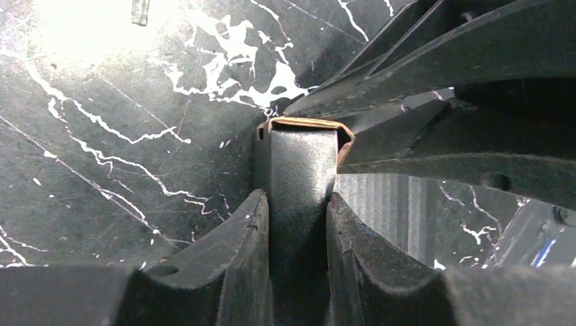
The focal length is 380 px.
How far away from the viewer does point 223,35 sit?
0.191m

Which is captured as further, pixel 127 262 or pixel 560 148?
pixel 127 262

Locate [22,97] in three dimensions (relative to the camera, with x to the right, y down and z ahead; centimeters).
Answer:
(-11.0, -2.7, 16.0)

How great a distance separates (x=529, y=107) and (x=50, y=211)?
19.9cm

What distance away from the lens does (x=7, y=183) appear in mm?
164

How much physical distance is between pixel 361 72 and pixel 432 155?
1.92 inches

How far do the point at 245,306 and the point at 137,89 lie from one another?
5.13 inches

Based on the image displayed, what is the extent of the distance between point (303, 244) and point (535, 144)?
0.083 m

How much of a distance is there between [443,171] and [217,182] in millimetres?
115

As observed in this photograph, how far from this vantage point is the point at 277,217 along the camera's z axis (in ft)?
0.439

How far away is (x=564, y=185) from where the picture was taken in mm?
109

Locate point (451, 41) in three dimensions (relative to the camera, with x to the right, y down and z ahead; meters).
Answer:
(0.049, -0.036, 0.111)

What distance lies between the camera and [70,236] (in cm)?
17.8

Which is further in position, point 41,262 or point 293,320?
point 41,262

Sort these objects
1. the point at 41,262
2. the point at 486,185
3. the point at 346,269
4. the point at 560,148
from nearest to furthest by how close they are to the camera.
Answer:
the point at 346,269
the point at 560,148
the point at 486,185
the point at 41,262

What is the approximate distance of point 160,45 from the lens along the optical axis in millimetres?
179

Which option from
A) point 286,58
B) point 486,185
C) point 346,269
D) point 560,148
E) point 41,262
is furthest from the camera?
point 286,58

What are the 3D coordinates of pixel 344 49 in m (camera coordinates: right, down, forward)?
(0.034, -0.067, 0.224)

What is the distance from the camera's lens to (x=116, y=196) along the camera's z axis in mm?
184

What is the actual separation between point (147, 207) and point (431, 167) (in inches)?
5.27

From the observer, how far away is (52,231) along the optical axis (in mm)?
175

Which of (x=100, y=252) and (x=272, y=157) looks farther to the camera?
(x=100, y=252)

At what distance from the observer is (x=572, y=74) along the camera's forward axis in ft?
0.297
